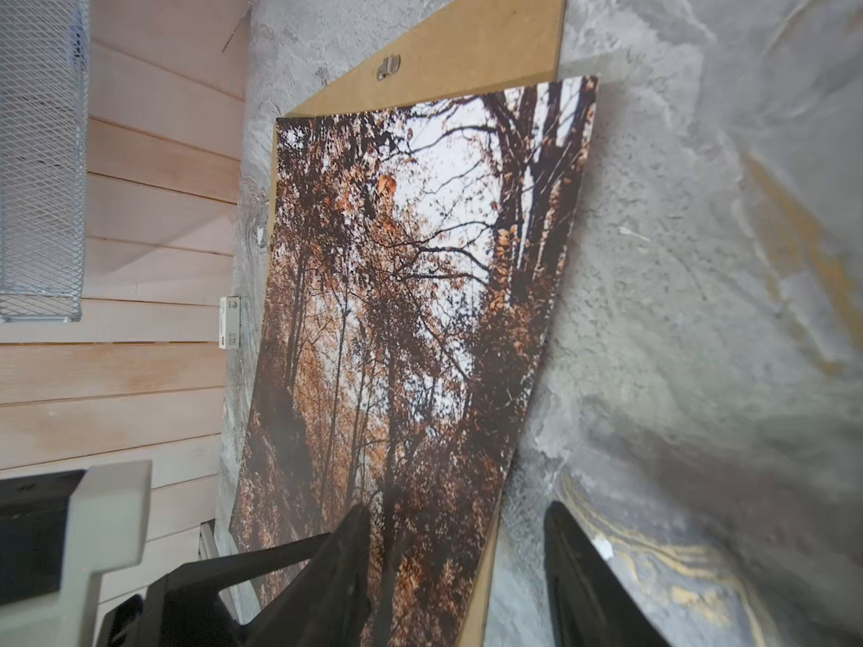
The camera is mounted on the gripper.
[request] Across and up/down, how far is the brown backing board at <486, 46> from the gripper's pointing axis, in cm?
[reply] Move 1.5 centimeters to the right and 11.4 centimeters up.
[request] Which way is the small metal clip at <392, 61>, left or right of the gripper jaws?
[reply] From what I can see, left.
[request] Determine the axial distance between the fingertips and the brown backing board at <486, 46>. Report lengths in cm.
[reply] Estimated 11.6 centimeters.
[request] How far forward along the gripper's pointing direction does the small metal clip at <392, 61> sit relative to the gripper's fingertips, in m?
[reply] That'd be 0.169 meters.
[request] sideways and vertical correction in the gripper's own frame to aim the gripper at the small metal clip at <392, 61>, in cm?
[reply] In gripper coordinates, pointing the fingers straight at the small metal clip at <392, 61> calls for a shift of 3.1 centimeters to the left and 11.5 centimeters up.
